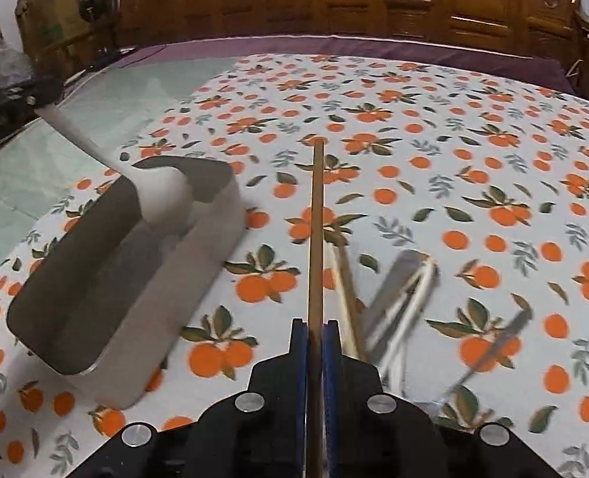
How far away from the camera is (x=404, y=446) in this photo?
6.3 cm

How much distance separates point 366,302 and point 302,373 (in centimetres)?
16.2

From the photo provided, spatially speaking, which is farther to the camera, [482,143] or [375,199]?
[482,143]

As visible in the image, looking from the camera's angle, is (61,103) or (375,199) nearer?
(375,199)

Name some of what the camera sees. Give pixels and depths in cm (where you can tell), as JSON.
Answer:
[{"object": "grey metal tray", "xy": [199, 252], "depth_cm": 25.6}, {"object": "brown chopstick", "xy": [317, 223]}, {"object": "white spoon", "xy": [161, 197], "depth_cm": 25.1}, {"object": "orange-print tablecloth", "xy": [522, 176], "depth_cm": 31.8}]

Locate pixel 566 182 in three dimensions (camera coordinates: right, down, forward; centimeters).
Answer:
(29.1, -6.2, 30.5)

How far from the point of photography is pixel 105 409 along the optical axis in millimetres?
209

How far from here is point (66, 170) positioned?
0.483 meters

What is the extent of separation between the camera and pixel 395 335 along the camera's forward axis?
224 millimetres

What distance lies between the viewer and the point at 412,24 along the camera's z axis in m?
1.034

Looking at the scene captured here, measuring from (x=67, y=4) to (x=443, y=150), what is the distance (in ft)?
6.664

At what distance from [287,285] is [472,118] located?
336 millimetres

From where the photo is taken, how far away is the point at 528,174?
32.0 cm

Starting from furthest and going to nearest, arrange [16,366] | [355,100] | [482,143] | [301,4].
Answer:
[301,4] > [355,100] > [482,143] > [16,366]

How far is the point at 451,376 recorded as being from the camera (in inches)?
7.74

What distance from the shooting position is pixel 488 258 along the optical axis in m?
0.255

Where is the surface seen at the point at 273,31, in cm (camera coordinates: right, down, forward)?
(-9.5, -83.0, 128.0)

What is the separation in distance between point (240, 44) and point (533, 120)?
44.58 inches
